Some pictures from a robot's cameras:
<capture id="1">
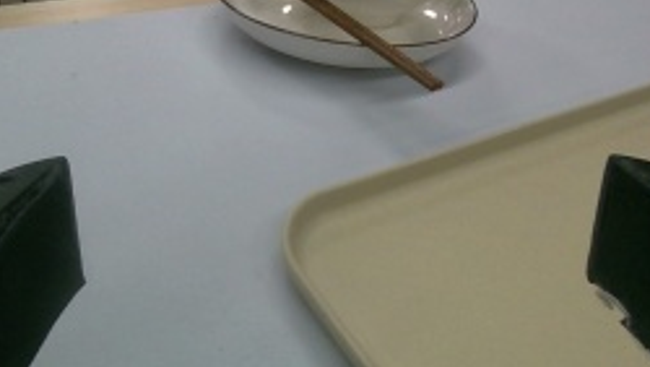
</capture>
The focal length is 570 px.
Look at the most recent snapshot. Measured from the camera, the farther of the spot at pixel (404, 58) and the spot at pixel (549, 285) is the spot at pixel (404, 58).
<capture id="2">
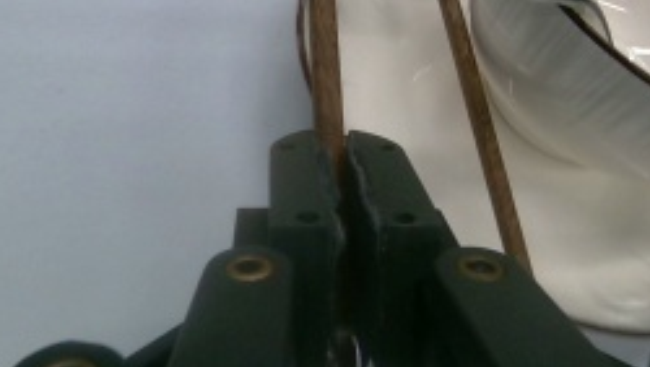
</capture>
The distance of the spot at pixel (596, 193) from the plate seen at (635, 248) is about 22 millimeters.
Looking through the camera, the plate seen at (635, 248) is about 204 millimeters away.
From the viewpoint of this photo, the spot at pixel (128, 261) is 157 millimeters away.
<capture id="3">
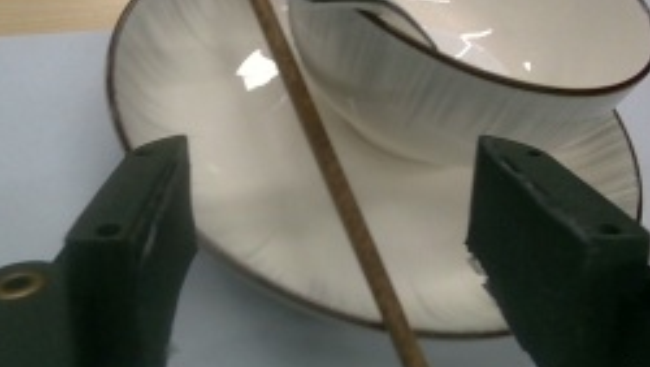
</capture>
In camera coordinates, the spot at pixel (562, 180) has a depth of 86 millimeters.
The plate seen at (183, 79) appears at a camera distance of 197 millimeters.
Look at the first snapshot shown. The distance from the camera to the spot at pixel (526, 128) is 303 millimeters.
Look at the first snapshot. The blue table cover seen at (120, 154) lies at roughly 264 millimeters from the camera.
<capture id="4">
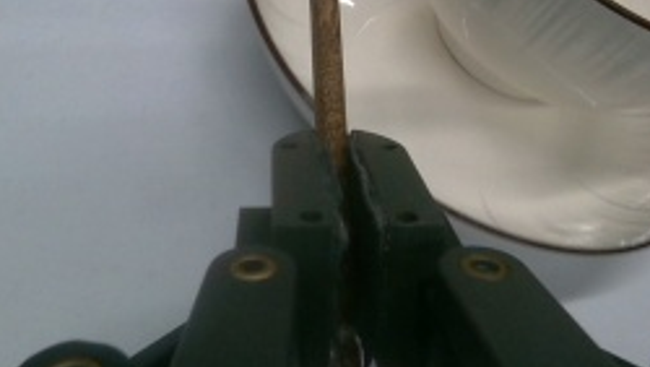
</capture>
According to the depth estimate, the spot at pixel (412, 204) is 81 millimeters from the camera.
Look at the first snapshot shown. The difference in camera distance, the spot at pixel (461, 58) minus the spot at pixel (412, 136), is 85 millimeters.
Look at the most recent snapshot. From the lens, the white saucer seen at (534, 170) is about 202 millimeters away.
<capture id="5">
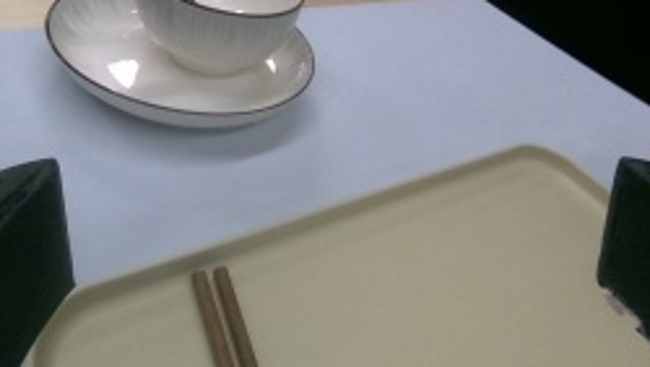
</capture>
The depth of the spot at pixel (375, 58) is 491 millimeters.
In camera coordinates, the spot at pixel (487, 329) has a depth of 301 millimeters.
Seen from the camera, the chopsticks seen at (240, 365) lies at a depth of 243 millimeters.
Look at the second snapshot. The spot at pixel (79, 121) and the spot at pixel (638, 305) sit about 181 millimeters from each other.
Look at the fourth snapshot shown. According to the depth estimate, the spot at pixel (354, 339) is 90 millimeters from the camera.
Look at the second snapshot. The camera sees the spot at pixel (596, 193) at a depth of 214 millimeters.
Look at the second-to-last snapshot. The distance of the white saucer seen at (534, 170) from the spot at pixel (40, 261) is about 159 millimeters.
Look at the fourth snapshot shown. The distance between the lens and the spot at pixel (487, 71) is 193 millimeters.
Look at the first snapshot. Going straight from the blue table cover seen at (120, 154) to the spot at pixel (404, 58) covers 152 millimeters.
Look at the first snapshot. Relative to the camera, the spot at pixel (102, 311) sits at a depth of 196 millimeters.
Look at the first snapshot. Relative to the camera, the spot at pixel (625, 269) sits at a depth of 90 millimeters.
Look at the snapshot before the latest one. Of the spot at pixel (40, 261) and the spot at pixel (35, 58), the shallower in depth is the spot at pixel (40, 261).
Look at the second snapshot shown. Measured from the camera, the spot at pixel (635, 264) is 199 millimeters away.
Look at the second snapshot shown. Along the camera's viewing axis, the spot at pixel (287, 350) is 60 millimeters out.
